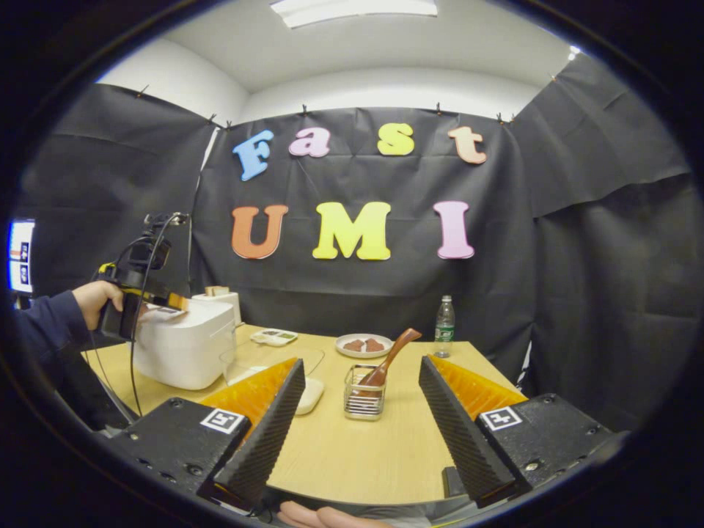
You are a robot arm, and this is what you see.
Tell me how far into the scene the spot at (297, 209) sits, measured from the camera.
1077mm
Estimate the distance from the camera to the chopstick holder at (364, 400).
358mm
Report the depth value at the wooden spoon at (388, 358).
405mm
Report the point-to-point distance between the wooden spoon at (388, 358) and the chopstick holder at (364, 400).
103mm
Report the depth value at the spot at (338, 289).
1026mm
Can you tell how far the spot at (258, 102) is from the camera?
1227mm
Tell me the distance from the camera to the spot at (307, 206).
1073mm
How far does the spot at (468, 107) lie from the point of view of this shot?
987mm
